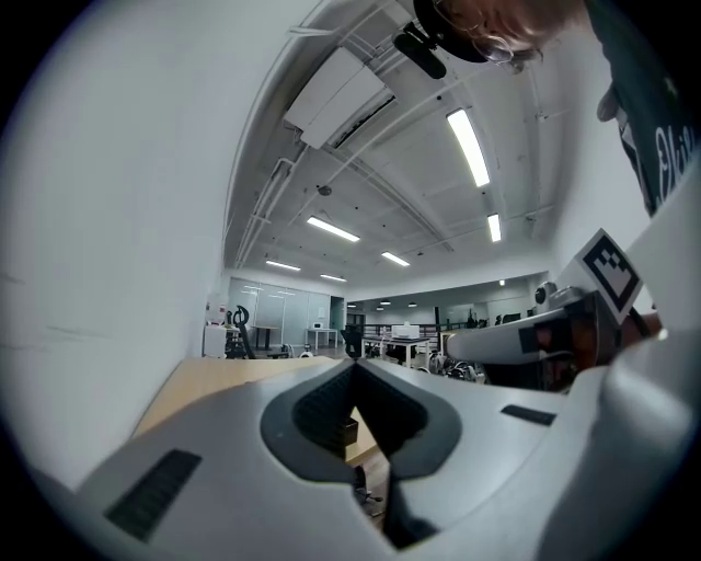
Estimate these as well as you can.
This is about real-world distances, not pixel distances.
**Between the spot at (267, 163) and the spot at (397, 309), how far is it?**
4.48 meters

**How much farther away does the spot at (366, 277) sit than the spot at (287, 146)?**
3.23 meters

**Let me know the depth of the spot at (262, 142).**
1.59 meters

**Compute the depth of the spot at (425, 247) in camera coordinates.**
4.25 meters

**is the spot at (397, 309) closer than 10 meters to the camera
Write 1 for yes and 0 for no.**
1

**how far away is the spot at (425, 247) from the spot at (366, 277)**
1.92 meters

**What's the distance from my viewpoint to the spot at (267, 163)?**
1.97 meters

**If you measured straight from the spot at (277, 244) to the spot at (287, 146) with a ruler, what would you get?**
3.20 meters

